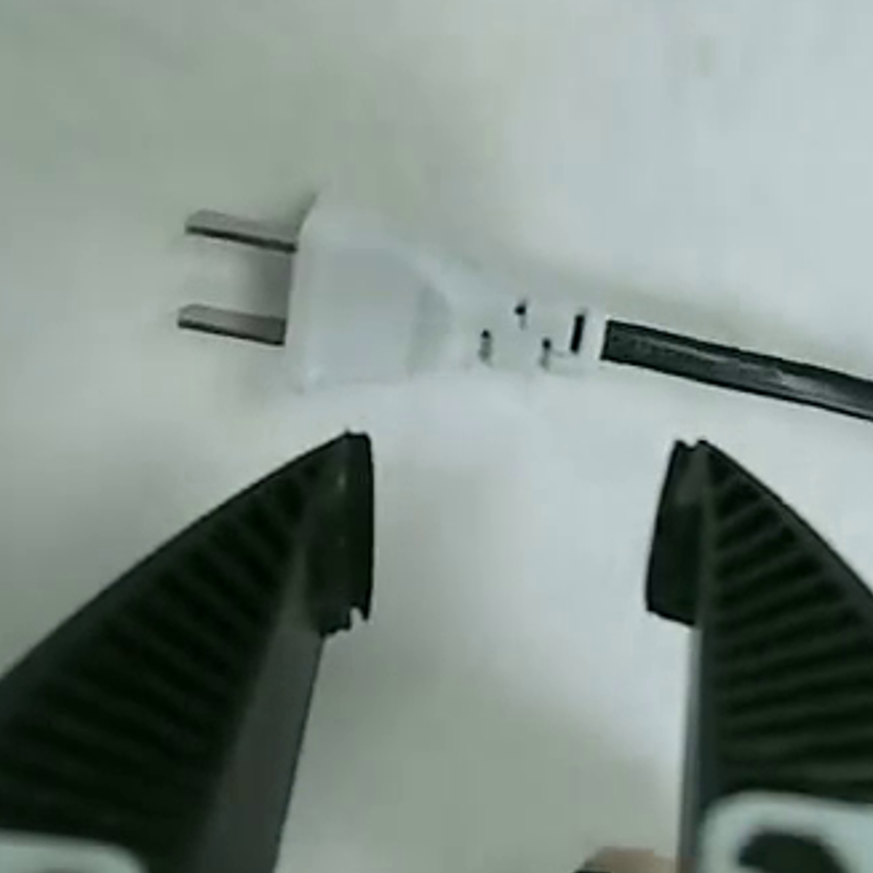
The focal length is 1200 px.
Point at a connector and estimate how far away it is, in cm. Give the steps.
Pixel: (383, 305)
Endpoints: (387, 227), (395, 378)
Apparent size = √((395 - 387)² + (378 - 227)²) = 151 px
Physical size ≈ 2.0 cm
Depth = focal length × physical size / apparent size = 1200 × 2.0 / 151 = 15.9 cm
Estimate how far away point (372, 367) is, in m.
0.155
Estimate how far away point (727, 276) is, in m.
0.149
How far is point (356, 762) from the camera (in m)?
0.175
